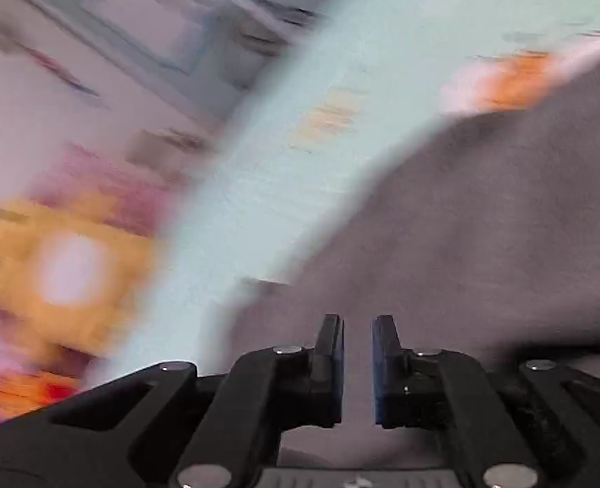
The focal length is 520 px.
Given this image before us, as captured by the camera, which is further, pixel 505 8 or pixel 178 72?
pixel 178 72

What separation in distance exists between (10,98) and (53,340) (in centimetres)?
128.5

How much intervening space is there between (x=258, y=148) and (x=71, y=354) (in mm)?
972

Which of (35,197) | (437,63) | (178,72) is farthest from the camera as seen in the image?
(178,72)

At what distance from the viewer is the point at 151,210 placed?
1917 millimetres

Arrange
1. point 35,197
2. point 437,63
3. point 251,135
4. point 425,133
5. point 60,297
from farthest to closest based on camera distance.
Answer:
1. point 35,197
2. point 60,297
3. point 251,135
4. point 437,63
5. point 425,133

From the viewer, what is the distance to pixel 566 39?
218 millimetres

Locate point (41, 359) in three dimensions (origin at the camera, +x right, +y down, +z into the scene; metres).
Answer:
(-0.748, 0.338, 1.343)

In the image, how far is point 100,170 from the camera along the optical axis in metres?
1.931

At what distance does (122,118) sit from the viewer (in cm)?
240.0

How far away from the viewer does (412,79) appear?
38.6cm

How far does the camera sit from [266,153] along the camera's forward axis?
2.560ft

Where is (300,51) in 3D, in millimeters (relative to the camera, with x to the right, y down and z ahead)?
(-5, -441, 1146)

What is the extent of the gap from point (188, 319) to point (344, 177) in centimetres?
32.0

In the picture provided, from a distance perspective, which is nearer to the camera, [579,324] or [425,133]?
[579,324]

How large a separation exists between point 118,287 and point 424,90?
1.228 meters

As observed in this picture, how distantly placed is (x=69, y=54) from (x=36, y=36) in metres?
0.214

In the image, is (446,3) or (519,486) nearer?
(519,486)

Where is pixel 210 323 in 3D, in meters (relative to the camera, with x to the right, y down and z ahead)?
(-0.093, 0.082, 0.529)

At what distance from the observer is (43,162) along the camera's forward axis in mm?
2011

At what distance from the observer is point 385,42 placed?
20.80 inches

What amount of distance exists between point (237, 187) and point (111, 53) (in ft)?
6.916

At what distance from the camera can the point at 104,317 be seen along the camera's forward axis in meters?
1.357
